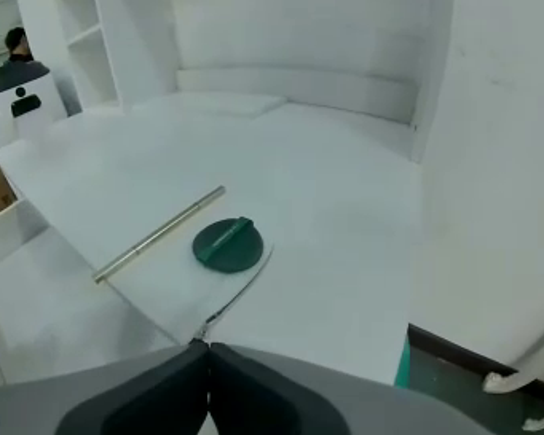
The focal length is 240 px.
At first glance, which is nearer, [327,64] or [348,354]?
[348,354]

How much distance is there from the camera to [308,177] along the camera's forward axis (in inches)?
11.33

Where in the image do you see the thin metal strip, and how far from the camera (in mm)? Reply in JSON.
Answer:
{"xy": [244, 286], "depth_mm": 163}

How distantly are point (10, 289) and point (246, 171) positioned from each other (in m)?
0.43

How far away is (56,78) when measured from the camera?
1.03 meters

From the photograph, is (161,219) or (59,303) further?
(59,303)

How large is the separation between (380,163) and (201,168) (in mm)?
244

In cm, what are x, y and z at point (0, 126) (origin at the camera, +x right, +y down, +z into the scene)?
(-125.6, -47.2, 65.4)

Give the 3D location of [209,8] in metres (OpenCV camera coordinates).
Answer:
(-0.138, -0.585, 0.537)

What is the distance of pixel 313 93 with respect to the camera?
0.56 meters

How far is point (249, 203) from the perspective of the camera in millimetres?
240

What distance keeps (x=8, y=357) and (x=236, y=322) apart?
0.33 meters

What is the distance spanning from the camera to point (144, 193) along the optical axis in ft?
0.80

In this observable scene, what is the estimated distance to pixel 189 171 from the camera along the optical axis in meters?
0.29

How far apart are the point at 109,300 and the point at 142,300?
18.9cm

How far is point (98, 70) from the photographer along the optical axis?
2.067 feet

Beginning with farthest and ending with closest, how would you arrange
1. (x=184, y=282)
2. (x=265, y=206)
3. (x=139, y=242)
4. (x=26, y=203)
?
(x=26, y=203), (x=265, y=206), (x=139, y=242), (x=184, y=282)

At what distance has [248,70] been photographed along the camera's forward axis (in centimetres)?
59.3
